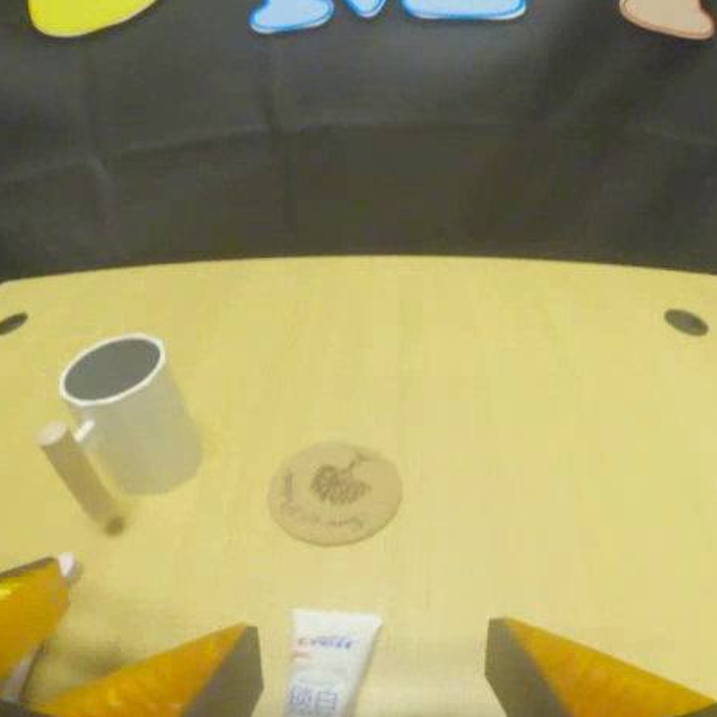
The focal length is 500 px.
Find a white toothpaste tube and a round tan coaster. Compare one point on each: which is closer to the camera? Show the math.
White toothpaste tube: at (334, 634), depth ≈ 24.7 cm
Round tan coaster: at (334, 488), depth ≈ 34.7 cm
Depths: 24.7 < 34.7
Closer to the camera: white toothpaste tube
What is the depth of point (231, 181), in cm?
62.2
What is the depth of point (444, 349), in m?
0.479
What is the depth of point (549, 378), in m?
0.441
